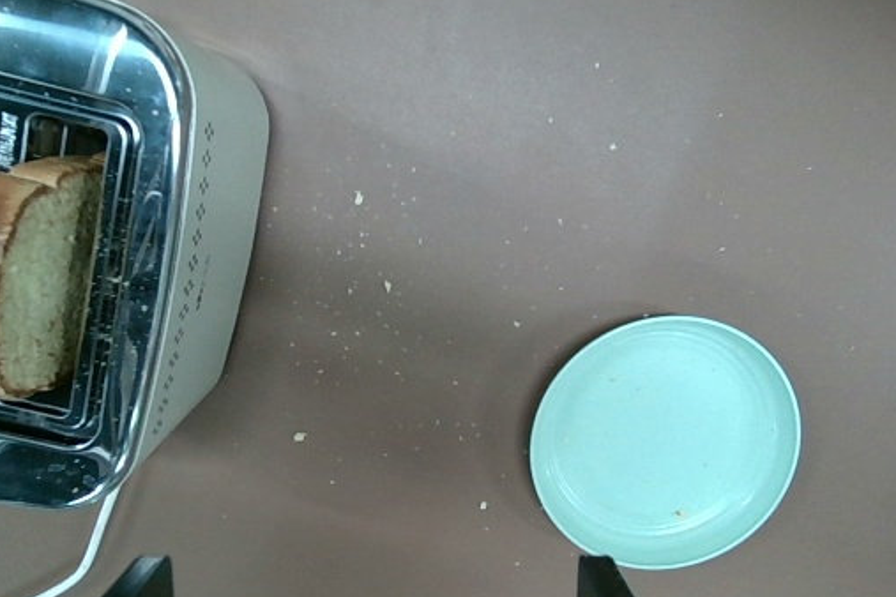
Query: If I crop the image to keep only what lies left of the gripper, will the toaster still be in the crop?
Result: Yes
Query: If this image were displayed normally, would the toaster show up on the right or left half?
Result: Left
